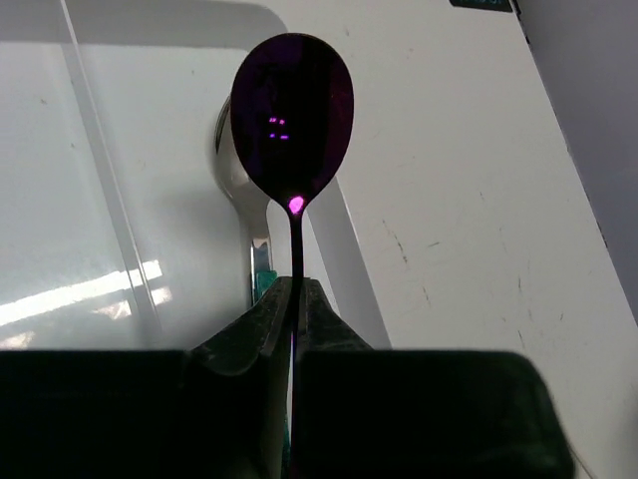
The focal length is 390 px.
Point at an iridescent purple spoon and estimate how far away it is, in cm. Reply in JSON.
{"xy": [291, 97], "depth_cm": 12.0}
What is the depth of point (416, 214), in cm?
27.7
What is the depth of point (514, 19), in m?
0.41
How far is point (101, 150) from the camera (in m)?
0.18
